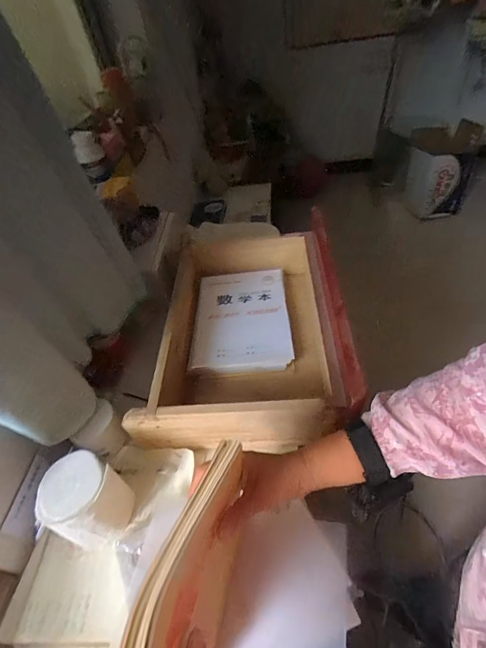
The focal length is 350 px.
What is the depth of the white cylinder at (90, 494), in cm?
48.4
